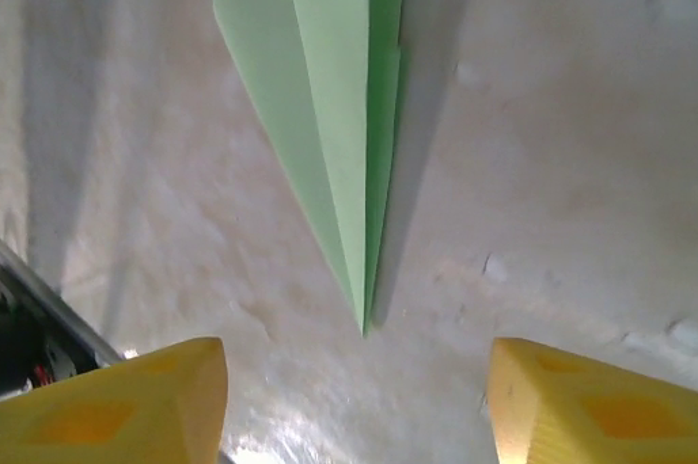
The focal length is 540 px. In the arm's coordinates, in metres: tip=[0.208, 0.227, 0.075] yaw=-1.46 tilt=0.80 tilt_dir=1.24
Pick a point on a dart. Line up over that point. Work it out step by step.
Dart: at (314, 35)
Going straight down, the gripper lands at: (528, 270)
Offset right in the picture: about -0.080 m
Offset up in the picture: about 0.066 m
Picture right, in the arm's axes = (cos(yaw), sin(yaw)) = (cos(-1.46), sin(-1.46)) = (0.111, -0.994)
Picture up, in the arm's axes = (-sin(yaw), cos(yaw)) = (0.994, 0.111)
Move = offset right * picture right + offset up * picture up = -0.080 * (0.111, -0.994) + 0.066 * (0.994, 0.111) = (0.057, 0.087) m
Target = tip + move = (0.208, 0.227) + (0.057, 0.087) = (0.265, 0.314) m
Distance to move = sqrt(0.057^2 + 0.087^2) = 0.104 m
Already lined up (within 0.02 m)? 0.104 >= 0.02, so no
